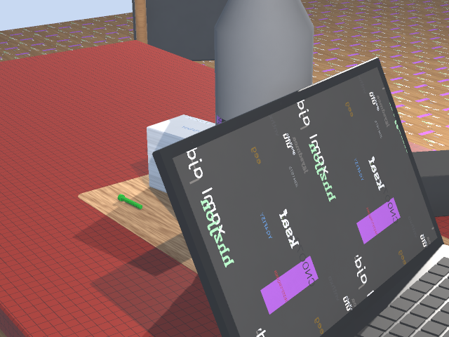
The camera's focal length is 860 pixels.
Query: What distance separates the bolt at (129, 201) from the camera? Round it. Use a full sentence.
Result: Seen from the camera, the bolt at (129, 201) lies at a depth of 0.97 m.
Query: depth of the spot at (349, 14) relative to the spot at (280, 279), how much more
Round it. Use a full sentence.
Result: Along the optical axis, the spot at (349, 14) is offset behind the spot at (280, 279) by 5.01 m.
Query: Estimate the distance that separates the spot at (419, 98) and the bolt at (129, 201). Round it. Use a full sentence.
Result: The segment joining the spot at (419, 98) and the bolt at (129, 201) has a length of 3.14 m.
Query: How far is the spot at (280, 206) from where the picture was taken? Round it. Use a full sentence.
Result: The z-distance from the camera to the spot at (280, 206) is 0.68 m.
